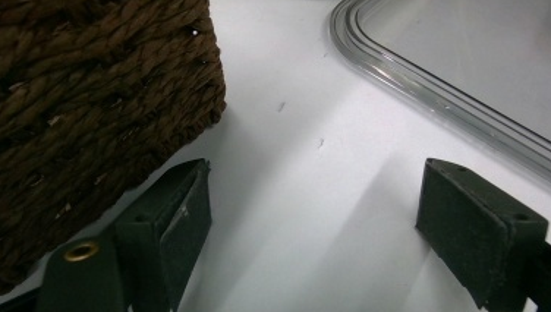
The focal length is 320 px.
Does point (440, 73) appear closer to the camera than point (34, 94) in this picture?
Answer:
No
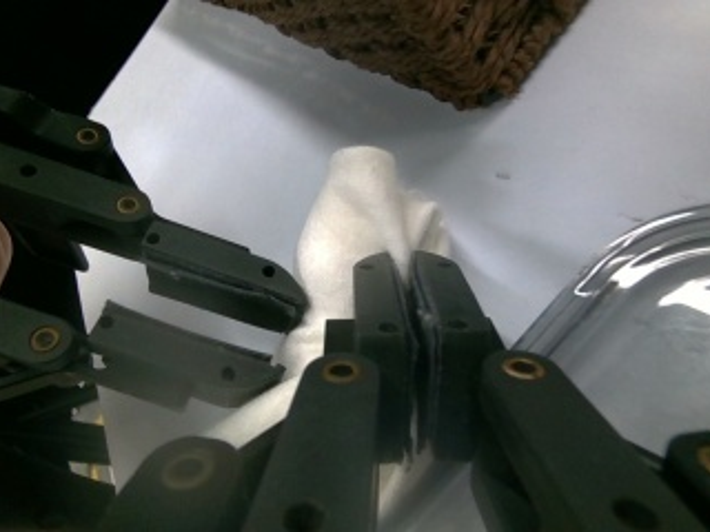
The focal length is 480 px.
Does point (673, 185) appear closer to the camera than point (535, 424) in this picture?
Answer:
No
